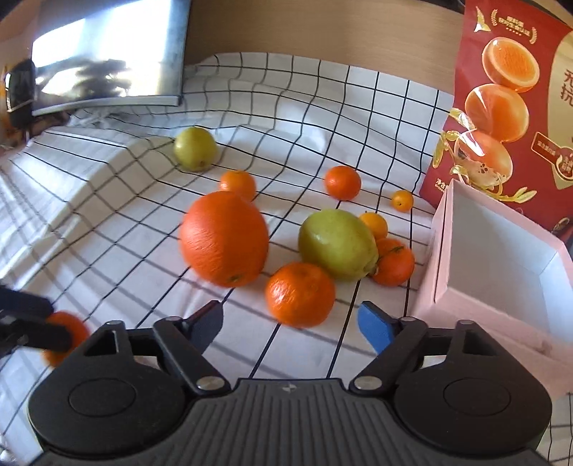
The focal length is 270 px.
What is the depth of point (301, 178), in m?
0.371
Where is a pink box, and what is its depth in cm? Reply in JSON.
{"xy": [496, 271], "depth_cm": 25.7}
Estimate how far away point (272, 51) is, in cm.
37.6
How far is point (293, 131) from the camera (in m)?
0.378
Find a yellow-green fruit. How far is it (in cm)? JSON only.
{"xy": [196, 146], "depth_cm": 33.2}
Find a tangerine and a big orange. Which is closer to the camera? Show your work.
Tangerine: pixel (343, 183), depth: about 31.8 cm
Big orange: pixel (224, 233), depth: about 17.9 cm
Comparison: 17.9 < 31.8
Closer: big orange
